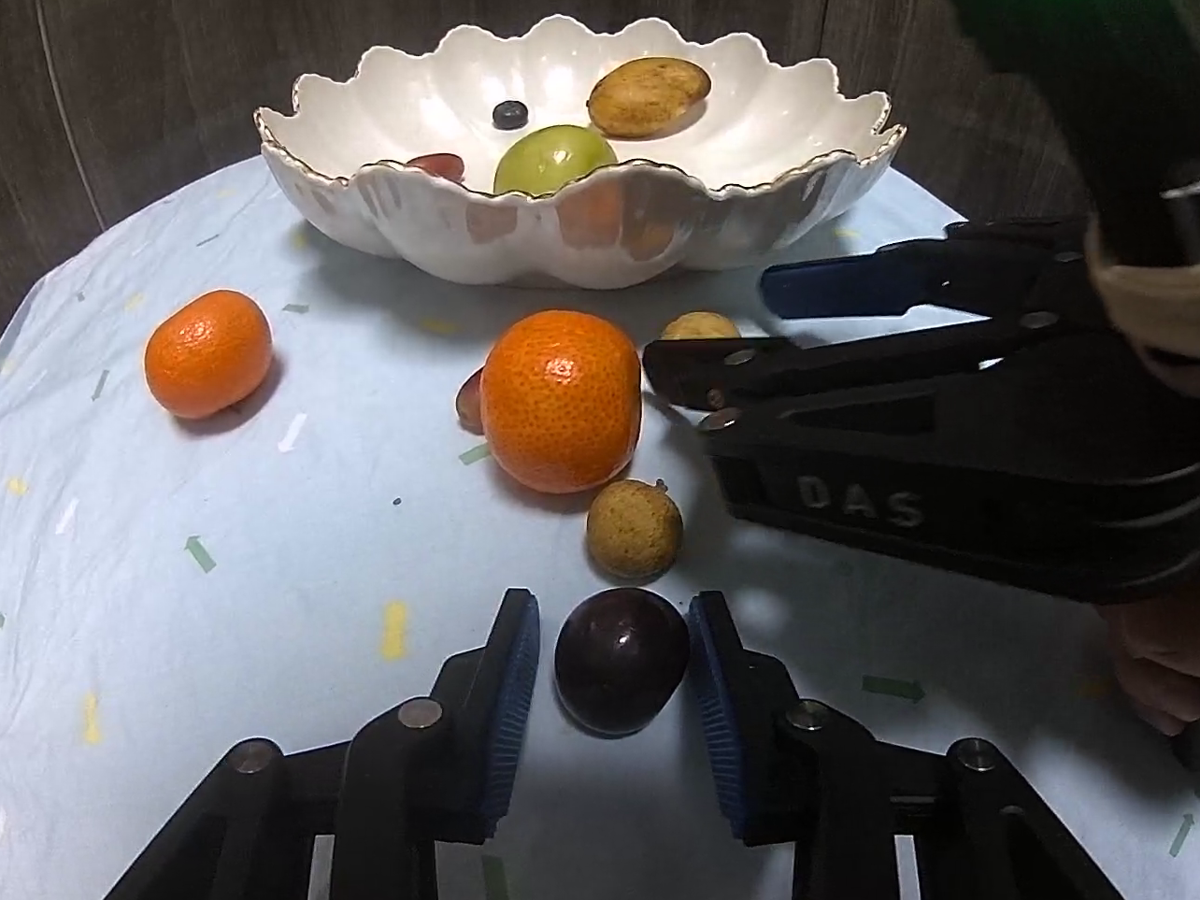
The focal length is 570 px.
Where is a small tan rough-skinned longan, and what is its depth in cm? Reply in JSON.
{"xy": [635, 529], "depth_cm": 12.3}
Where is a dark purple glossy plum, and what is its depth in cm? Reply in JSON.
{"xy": [621, 660], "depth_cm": 10.0}
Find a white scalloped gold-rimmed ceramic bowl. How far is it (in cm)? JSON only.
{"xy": [583, 239], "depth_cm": 14.7}
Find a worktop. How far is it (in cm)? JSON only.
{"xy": [153, 622], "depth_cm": 11.4}
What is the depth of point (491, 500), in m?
0.147
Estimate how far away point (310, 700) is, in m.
0.110
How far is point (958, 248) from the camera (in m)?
0.124
